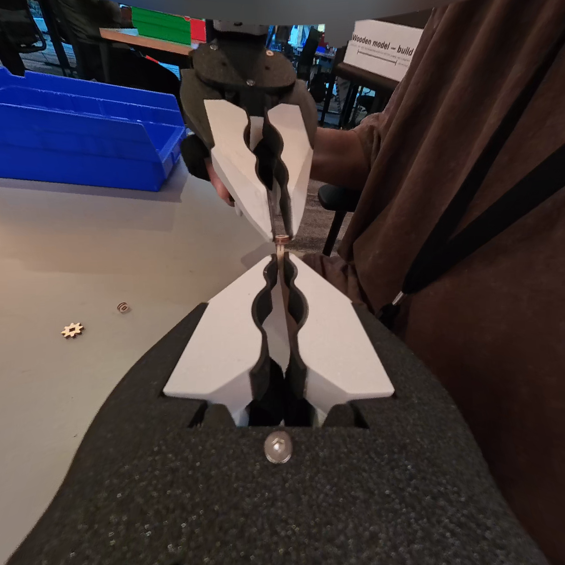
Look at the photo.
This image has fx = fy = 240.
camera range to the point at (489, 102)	17 cm.
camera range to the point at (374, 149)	31 cm.
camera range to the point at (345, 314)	9 cm.
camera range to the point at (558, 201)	13 cm.
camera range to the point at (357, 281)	30 cm.
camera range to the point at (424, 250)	20 cm.
